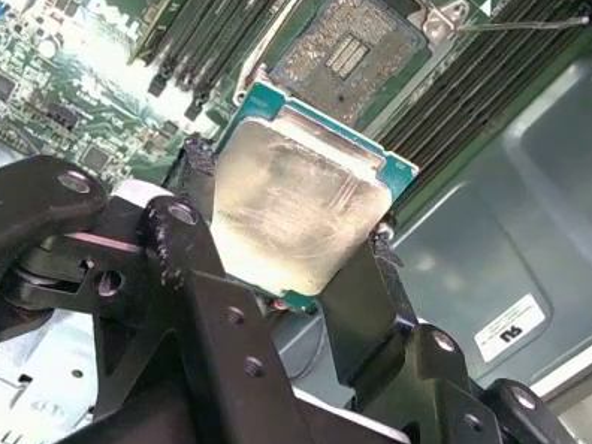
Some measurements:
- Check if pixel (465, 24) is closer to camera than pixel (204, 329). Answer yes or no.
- No
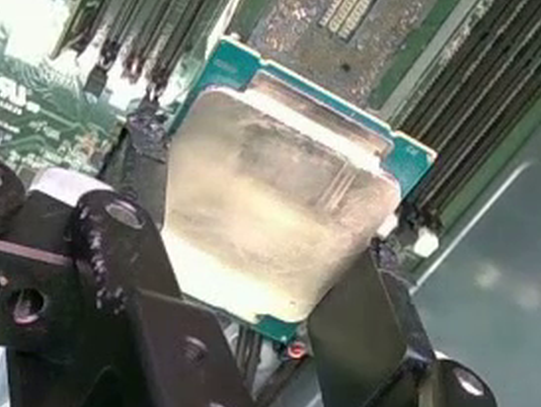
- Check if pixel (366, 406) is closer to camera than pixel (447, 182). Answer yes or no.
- Yes
